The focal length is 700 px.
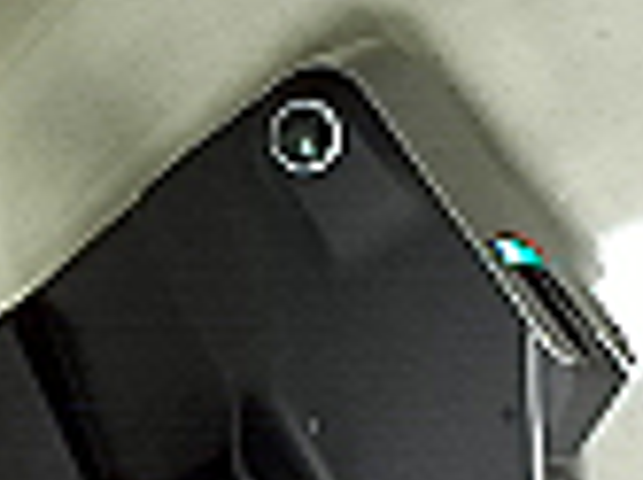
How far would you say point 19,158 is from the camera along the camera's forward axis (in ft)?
3.13

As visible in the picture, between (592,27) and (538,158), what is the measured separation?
13.1 cm

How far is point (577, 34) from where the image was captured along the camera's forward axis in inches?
27.66

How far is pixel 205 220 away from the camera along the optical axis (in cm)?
55.4

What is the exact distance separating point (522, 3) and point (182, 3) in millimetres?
385

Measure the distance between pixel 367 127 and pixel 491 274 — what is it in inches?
5.08

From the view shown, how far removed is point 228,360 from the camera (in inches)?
21.74

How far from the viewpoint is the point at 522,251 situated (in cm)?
53.0

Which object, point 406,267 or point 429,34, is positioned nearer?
point 406,267

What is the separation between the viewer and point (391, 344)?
19.73 inches

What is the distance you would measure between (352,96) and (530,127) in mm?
292

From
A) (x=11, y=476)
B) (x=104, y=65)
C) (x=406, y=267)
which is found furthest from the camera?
(x=104, y=65)

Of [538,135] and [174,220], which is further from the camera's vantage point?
[538,135]

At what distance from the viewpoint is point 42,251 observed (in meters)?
0.96

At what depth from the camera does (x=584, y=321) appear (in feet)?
1.75

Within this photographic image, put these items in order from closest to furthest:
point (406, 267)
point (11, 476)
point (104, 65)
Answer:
1. point (406, 267)
2. point (11, 476)
3. point (104, 65)

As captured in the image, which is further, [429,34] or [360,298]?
[429,34]

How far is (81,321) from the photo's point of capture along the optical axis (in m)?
0.67

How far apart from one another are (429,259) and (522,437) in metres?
0.13

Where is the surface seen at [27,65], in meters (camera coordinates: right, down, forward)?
(-0.408, -0.243, 0.924)

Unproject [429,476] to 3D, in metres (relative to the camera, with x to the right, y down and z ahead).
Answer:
(0.072, 0.161, 0.496)

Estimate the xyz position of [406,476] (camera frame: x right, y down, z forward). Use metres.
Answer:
(0.057, 0.164, 0.502)

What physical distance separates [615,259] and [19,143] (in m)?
0.76
